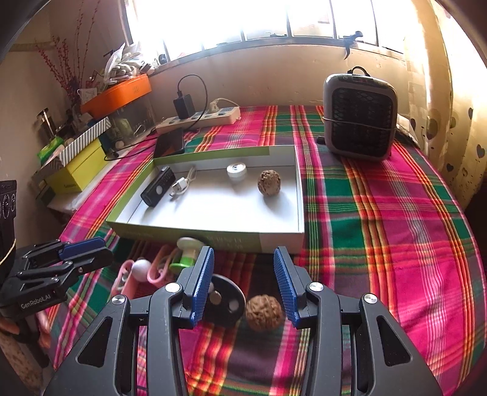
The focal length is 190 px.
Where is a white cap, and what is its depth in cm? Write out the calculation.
Location: (236, 171)
Endpoints: (227, 174), (247, 170)
Apparent span = √((247 - 227)² + (174 - 170)²) = 20 px
Actual span ≈ 2.7 cm
Depth = focal length × actual span / apparent span = 190 × 2.7 / 20 = 25.6 cm
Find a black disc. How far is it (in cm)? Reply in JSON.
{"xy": [224, 300], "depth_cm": 13.2}
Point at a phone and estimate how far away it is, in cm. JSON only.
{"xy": [169, 143], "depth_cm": 40.1}
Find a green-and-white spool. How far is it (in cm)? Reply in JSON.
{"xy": [187, 254], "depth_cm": 16.4}
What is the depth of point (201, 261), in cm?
10.2
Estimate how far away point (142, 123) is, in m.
0.566
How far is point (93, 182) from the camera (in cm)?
39.8
